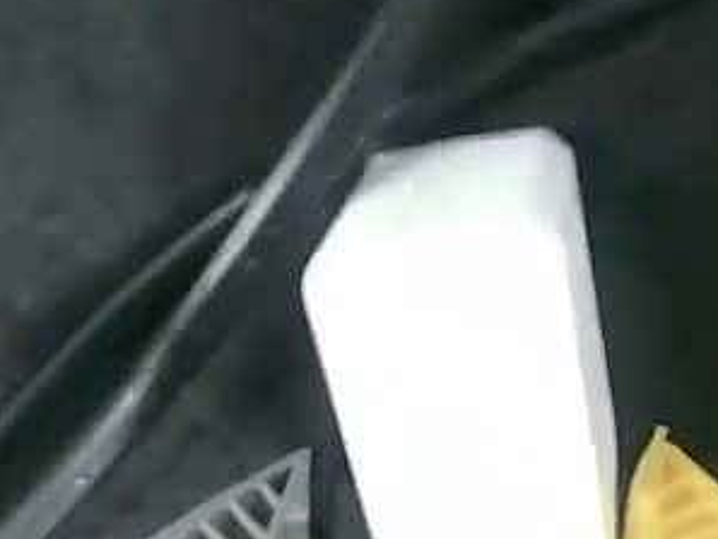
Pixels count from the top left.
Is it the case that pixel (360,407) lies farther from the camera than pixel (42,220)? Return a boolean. false
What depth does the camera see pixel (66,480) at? 4.4 inches
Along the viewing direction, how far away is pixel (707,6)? 4.2 inches
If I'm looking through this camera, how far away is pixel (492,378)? 3.6 inches
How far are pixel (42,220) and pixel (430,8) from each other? 1.8 inches
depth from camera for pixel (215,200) 4.5 inches
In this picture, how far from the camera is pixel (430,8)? 3.8 inches
